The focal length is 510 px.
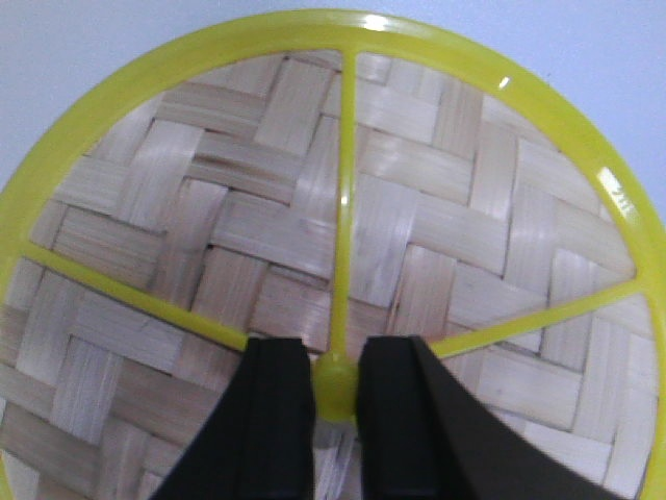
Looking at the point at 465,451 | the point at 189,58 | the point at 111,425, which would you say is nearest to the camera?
the point at 465,451

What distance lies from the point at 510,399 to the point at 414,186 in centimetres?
6.2

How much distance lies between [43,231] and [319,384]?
8.9 cm

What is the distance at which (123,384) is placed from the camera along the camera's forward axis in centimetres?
13.3

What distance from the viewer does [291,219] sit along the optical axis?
0.455ft

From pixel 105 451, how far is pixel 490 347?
4.07 inches

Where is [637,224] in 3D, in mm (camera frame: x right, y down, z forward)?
(91, -4, 153)

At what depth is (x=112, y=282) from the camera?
138 millimetres

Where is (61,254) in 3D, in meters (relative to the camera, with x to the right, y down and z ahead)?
(-0.074, 0.005, 0.142)

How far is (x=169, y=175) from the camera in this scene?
0.468 ft

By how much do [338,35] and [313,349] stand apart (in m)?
0.093

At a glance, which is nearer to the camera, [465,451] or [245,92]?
[465,451]

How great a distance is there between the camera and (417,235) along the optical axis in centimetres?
14.0

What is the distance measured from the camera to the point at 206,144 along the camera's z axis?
0.145 m

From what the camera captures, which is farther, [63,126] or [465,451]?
[63,126]

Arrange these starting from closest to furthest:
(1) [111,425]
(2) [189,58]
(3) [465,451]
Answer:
(3) [465,451] < (1) [111,425] < (2) [189,58]

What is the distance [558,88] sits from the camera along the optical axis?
9.26 inches

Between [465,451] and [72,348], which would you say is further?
[72,348]

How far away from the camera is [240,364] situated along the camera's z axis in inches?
4.00

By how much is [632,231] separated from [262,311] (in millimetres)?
110

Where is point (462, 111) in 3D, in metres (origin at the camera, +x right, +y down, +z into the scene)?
(0.040, -0.038, 0.154)

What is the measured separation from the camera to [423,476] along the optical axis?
0.082 metres

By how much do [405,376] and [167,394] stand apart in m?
0.065
